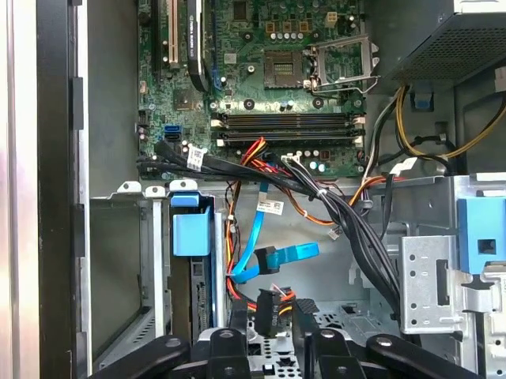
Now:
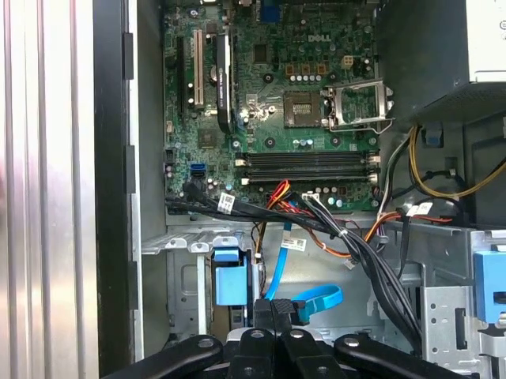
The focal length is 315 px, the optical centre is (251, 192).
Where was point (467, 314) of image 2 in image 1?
[450, 267]
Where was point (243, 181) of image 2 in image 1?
[219, 143]
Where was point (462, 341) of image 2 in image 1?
[443, 296]
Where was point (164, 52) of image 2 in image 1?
[139, 9]
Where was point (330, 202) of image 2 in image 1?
[312, 166]
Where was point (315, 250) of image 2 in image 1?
[296, 219]
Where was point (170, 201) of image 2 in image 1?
[140, 162]
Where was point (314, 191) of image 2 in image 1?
[294, 153]
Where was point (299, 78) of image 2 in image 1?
[280, 36]
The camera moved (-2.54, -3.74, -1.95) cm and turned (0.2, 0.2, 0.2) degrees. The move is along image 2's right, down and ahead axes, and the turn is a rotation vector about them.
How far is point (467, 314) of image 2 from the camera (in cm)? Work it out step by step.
Match in image 1: (450, 267)
Lens distortion: small
Without the rotation = (450, 267) rotated by (-0.2, -0.2, -0.2) degrees = (449, 267)
Shift in y = 267 - 314 = -47 px
Pixels from centre = 267 - 192 = 75 px
Depth = (focal length · move down - pixels from centre · move ahead) / shift = (315 · (-3.74) - 75 · (-1.95)) / (-47) = (-1178.1 - (-146.25)) / (-47) = -1031.85 / (-47) = 22.0 cm
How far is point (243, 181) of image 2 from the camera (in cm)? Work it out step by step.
Match in image 1: (219, 143)
Lens distortion: small
Without the rotation = (219, 143) rotated by (-0.2, -0.2, -0.2) degrees = (218, 144)
Shift in y = 144 - 181 = -37 px
Pixels from centre = 144 - 192 = -48 px
Depth = (focal length · move down - pixels from centre · move ahead) / shift = (315 · (-3.74) - (-48) · (-1.95)) / (-37) = (-1178.1 - 93.6) / (-37) = -1271.7 / (-37) = 34.4 cm
